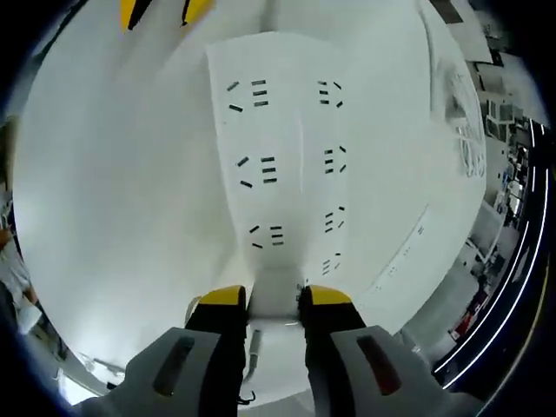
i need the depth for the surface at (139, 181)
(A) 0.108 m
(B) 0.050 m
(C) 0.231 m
(A)
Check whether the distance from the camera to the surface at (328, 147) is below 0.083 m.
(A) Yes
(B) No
(B)
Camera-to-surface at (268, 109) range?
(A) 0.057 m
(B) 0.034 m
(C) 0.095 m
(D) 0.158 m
(C)
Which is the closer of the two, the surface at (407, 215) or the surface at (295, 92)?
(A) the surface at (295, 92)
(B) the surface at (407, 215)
(A)
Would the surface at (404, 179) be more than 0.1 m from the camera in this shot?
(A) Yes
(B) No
(A)
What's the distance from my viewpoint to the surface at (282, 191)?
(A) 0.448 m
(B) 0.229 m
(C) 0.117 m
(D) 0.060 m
(C)
